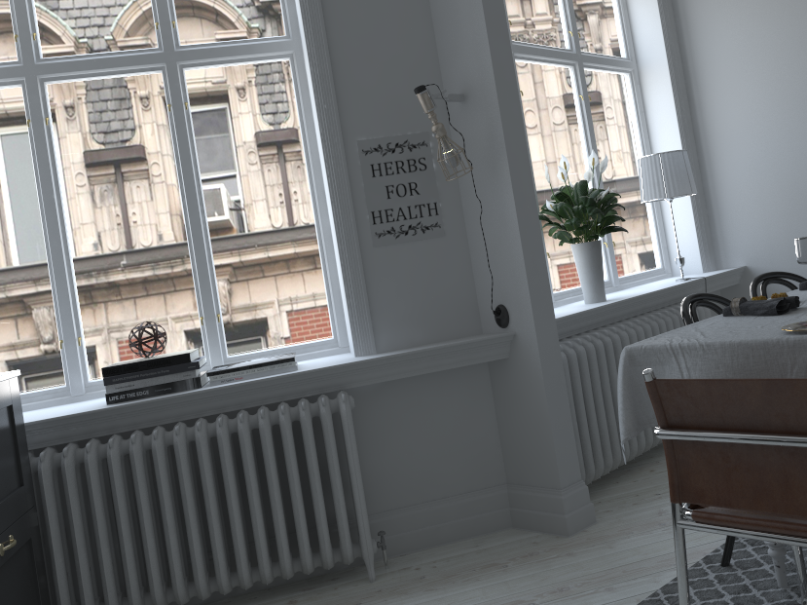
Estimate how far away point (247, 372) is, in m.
3.542
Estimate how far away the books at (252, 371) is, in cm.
355.2
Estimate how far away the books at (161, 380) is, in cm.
345.8
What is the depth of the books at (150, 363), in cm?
346.7
